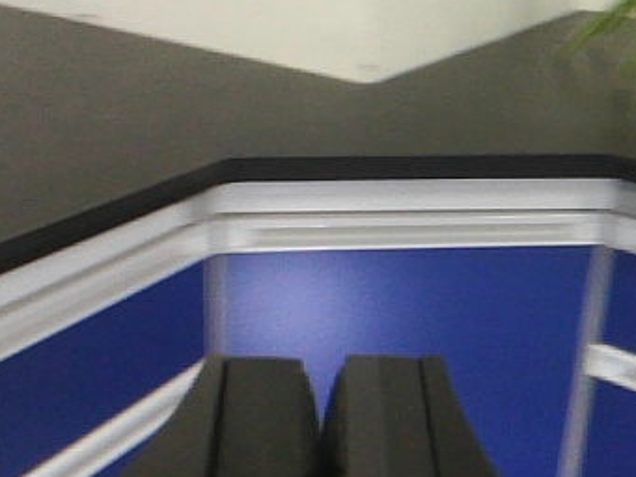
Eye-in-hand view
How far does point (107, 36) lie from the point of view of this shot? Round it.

In this image, the depth of point (107, 36) is roughly 1.21m.

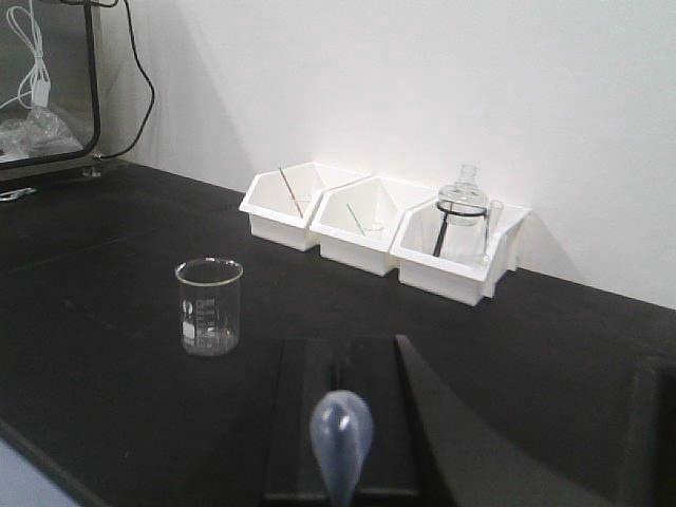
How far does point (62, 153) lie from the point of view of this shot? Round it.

In this image, the depth of point (62, 153) is roughly 1.24m.

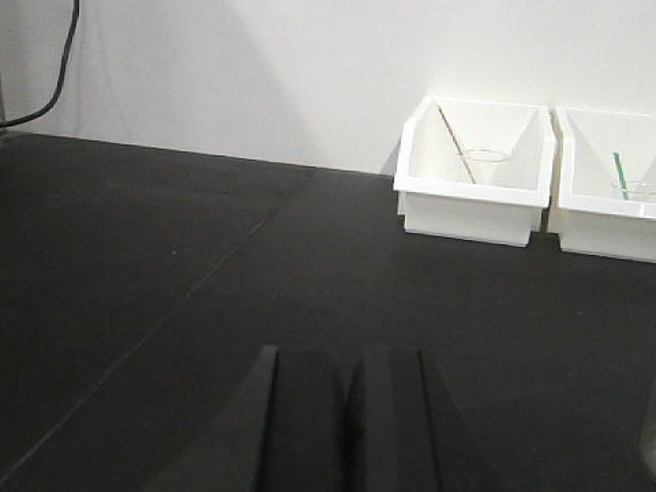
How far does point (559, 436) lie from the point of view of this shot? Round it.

In this image, the depth of point (559, 436) is roughly 0.41m.

